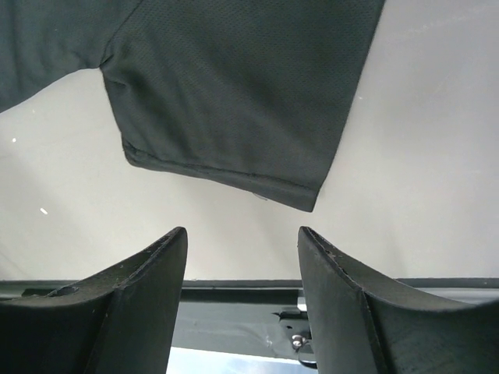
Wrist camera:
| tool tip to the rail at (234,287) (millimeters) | 195 |
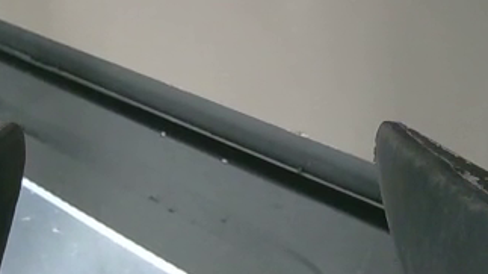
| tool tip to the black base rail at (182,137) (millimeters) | 267 |
